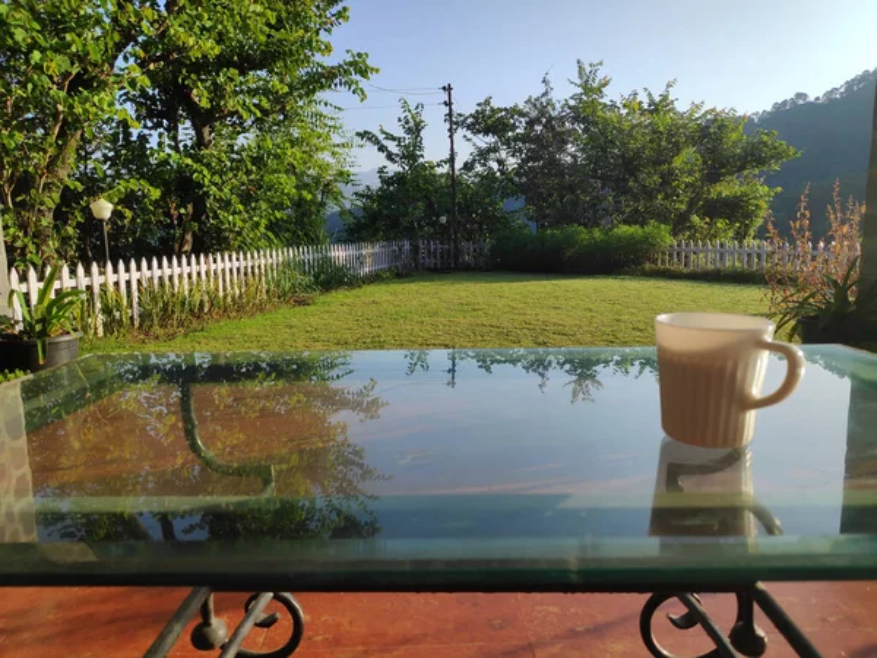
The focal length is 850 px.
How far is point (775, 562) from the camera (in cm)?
51.3
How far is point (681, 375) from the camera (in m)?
0.585
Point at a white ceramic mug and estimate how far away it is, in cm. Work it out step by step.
Location: (718, 376)
Edge pixels: (676, 439), (756, 318)
Apparent size = sqrt((756 - 676)^2 + (439 - 318)^2) = 145 px
Real size ≈ 10.0 cm
Depth = focal length * real size / apparent size = 850 * 10.0 / 145 = 58.6 cm
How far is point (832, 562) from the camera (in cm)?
51.3
